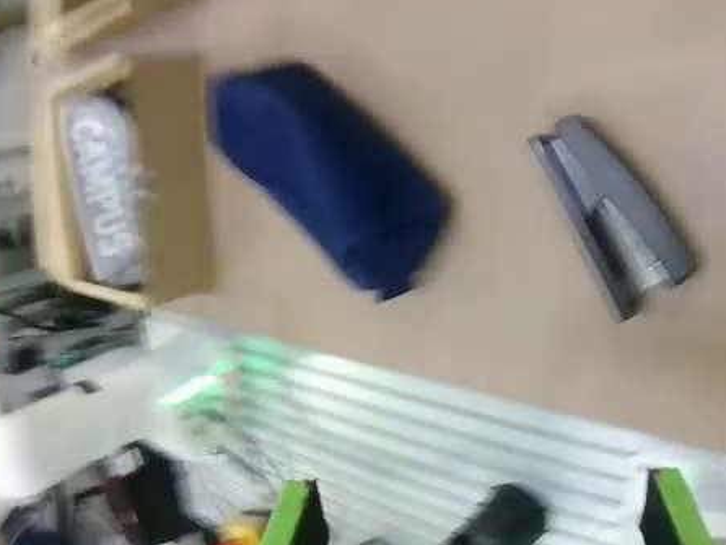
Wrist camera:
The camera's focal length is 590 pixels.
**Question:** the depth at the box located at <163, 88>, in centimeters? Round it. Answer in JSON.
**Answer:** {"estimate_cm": 46}

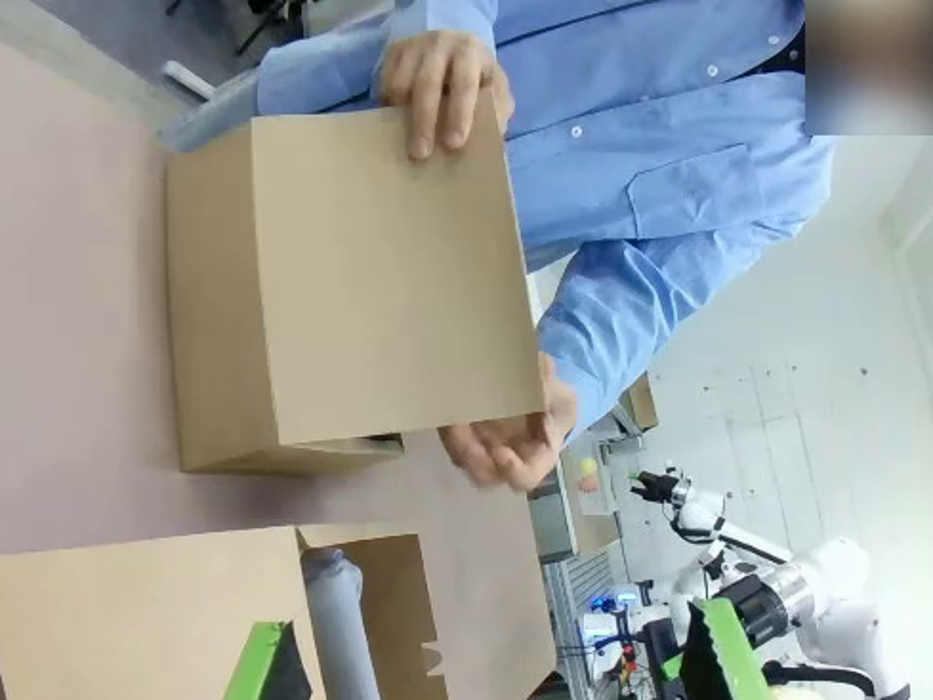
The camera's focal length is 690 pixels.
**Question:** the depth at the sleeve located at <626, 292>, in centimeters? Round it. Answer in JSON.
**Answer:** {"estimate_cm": 66}

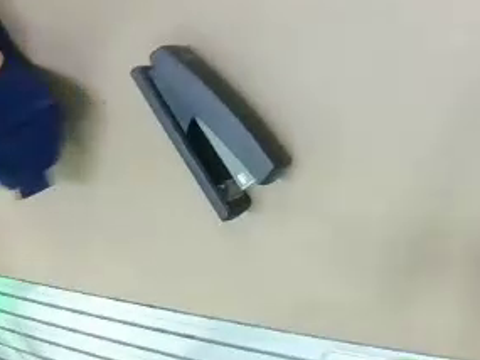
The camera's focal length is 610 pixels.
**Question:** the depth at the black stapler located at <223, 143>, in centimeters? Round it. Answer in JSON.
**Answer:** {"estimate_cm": 37}

